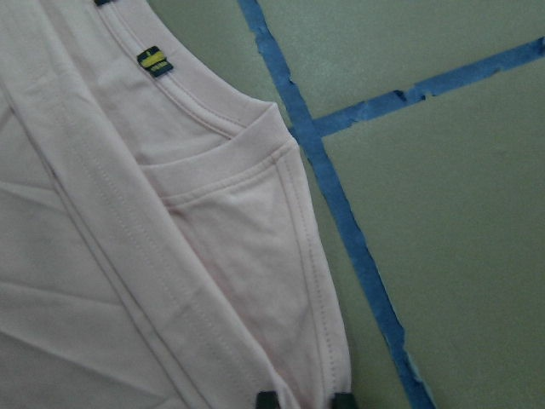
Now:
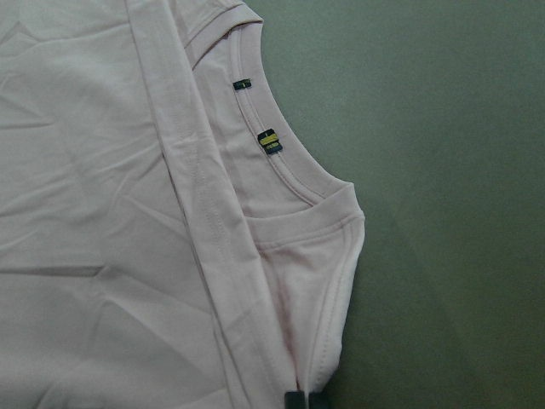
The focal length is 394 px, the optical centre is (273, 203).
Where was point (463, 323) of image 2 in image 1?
out of view
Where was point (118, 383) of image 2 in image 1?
out of view
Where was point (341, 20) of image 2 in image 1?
out of view
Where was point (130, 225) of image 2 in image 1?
out of view
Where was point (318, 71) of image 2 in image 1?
out of view
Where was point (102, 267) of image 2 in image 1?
out of view
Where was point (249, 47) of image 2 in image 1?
out of view
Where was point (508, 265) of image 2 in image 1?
out of view
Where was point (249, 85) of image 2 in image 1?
out of view
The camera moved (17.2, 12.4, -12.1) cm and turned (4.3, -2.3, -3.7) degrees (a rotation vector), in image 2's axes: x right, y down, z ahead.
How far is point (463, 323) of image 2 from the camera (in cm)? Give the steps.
Match in image 1: out of view, so can't triangulate
Depth by eye ≈ 21.9 cm
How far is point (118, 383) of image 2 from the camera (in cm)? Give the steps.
Match in image 1: out of view, so can't triangulate
Depth by eye ≈ 21.5 cm
